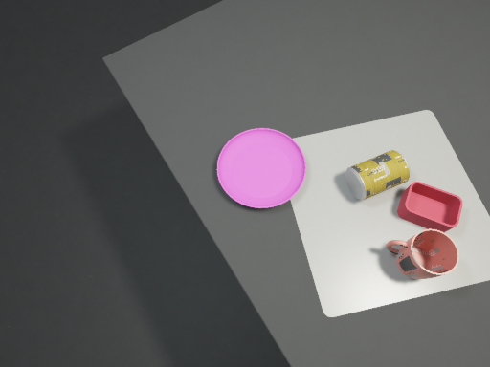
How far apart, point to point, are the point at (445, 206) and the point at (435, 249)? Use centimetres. 12 centimeters
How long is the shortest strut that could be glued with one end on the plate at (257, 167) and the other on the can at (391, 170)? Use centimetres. 8 centimeters
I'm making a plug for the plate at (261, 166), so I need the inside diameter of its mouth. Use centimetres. 19 centimeters
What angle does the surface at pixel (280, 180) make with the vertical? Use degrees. 90 degrees
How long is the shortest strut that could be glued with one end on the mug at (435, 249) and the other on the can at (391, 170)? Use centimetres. 10 centimeters
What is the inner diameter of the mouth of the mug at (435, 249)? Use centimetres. 8 centimeters
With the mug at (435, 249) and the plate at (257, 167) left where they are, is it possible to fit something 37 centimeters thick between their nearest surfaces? No
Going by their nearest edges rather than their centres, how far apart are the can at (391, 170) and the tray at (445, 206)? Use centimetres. 1 centimeter
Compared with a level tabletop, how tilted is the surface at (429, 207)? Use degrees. 0 degrees
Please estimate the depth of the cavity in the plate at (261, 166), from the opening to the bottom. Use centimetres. 2 centimeters
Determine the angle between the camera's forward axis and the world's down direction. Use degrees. 24 degrees
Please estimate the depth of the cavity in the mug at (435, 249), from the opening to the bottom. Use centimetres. 9 centimeters
